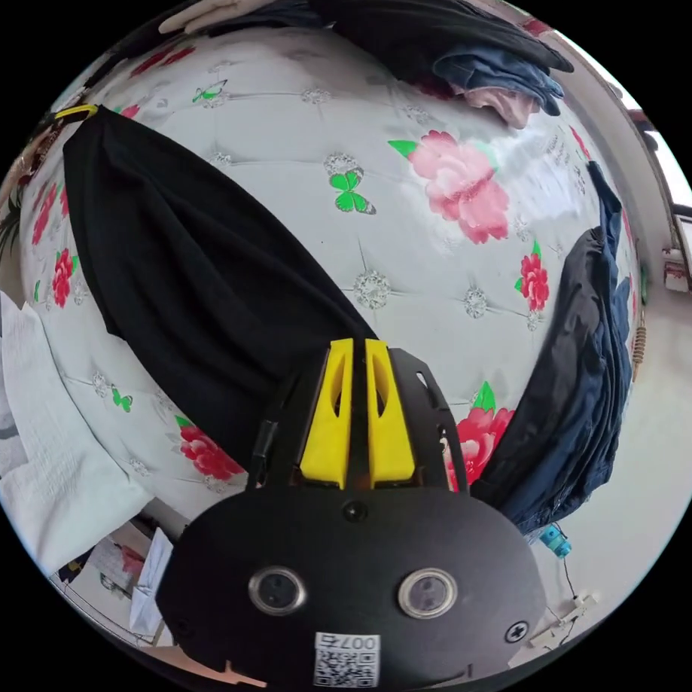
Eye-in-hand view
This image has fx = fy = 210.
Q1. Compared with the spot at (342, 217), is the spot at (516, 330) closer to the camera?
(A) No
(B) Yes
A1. (A)

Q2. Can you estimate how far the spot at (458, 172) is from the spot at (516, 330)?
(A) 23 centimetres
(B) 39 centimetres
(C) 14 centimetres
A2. (A)

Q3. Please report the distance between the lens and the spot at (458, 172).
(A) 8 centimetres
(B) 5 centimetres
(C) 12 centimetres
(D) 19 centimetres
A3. (D)

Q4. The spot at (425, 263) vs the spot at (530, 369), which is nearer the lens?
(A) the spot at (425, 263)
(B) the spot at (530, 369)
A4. (A)

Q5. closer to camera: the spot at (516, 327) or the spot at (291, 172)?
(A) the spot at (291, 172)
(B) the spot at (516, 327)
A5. (A)

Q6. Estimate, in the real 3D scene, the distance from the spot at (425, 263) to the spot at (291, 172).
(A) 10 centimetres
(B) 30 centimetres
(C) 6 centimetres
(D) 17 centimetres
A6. (D)

